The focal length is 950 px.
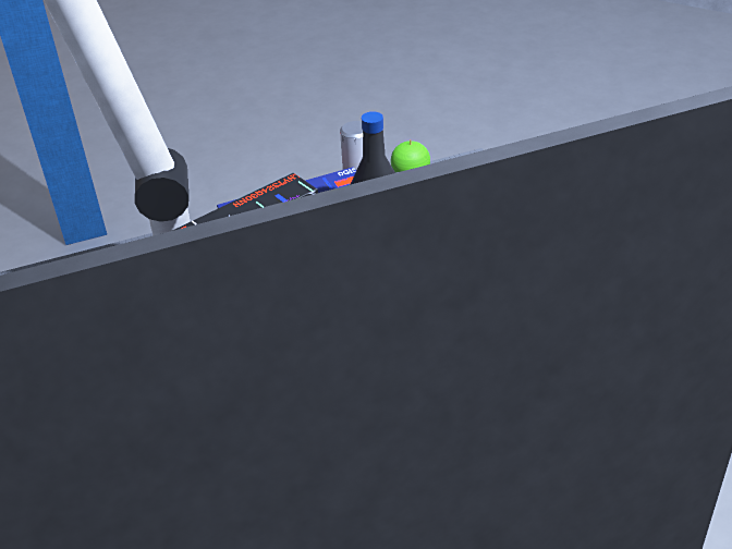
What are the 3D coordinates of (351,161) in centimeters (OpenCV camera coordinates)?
(-2.5, -19.2, 162.5)

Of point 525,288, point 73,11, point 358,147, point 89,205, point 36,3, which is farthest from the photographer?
point 89,205

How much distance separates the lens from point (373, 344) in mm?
906

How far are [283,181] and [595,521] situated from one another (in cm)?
61.2

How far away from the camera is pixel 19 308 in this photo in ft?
2.415

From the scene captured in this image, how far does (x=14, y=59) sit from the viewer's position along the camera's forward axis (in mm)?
2529

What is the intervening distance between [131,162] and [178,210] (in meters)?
0.095

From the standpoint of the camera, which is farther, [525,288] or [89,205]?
[89,205]

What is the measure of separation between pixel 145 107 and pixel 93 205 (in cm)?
162.0

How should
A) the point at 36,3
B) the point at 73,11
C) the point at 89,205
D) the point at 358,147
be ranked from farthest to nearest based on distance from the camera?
the point at 89,205 > the point at 36,3 > the point at 358,147 > the point at 73,11

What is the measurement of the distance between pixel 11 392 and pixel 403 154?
101.2 centimetres

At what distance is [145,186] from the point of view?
136.7cm

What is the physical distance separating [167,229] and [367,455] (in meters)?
0.584

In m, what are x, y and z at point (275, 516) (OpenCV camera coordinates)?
(-0.095, 0.254, 1.004)

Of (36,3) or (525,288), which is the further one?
(36,3)

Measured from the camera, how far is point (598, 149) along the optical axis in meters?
0.866

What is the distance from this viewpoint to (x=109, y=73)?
126.5 centimetres

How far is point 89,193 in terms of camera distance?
9.321 feet

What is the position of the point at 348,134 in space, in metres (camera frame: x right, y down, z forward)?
(-0.030, -0.234, 1.596)

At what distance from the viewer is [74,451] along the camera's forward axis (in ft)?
2.768

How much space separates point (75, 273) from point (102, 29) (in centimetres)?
60.5

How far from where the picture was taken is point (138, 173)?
1.372 metres
